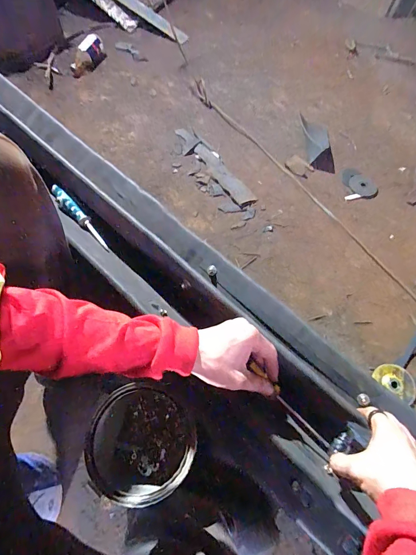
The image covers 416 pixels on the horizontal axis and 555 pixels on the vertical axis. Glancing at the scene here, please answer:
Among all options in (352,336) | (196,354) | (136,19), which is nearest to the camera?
(196,354)

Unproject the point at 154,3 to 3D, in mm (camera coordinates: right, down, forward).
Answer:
(-251, -1284, 1512)

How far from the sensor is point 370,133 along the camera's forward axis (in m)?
1.200

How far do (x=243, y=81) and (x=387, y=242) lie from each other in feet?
3.213

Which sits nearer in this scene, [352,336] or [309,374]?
[309,374]

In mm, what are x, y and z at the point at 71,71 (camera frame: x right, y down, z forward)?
(-490, -742, 1163)

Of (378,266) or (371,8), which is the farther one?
(371,8)

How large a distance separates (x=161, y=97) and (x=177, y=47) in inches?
12.47

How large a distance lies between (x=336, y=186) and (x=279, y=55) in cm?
85.0

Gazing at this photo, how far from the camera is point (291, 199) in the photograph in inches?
39.14

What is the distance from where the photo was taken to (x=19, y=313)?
298 mm

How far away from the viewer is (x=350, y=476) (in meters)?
0.334

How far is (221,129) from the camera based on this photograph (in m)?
1.167

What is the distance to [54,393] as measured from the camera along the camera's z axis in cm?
66.6

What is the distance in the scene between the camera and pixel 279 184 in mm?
1003

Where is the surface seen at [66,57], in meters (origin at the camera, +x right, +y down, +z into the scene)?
(-0.527, -0.816, 1.199)

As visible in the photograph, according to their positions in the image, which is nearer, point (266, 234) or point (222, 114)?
point (266, 234)

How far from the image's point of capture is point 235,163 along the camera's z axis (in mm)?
1136

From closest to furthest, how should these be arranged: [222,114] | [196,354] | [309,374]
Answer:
1. [196,354]
2. [309,374]
3. [222,114]

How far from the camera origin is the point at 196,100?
1205mm

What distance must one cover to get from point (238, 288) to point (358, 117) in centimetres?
111.2

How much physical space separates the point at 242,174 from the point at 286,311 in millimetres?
729

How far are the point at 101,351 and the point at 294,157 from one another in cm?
94.7
